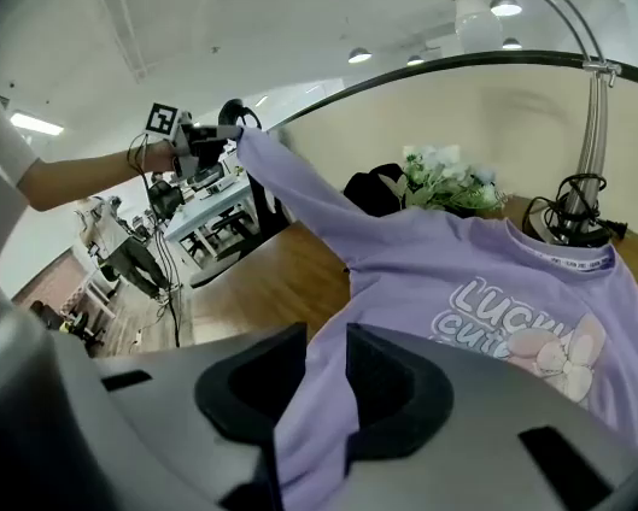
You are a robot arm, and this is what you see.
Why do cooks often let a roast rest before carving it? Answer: Resting helps the meat hold on to its juices when it is sliced.
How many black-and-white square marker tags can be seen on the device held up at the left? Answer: Just one
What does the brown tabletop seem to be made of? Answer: Wood, or a wood-look surface
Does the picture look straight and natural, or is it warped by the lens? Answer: It looks warped, with the strong curved distortion of a wide-angle lens.
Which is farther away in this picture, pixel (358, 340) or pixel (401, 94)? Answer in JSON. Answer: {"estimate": "pixel (401, 94)"}
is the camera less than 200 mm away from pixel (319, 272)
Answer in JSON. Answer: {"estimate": false}
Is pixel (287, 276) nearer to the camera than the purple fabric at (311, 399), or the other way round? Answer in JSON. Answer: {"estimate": "purple fabric at (311, 399)"}
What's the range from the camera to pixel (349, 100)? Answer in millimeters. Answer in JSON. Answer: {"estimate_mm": 400}
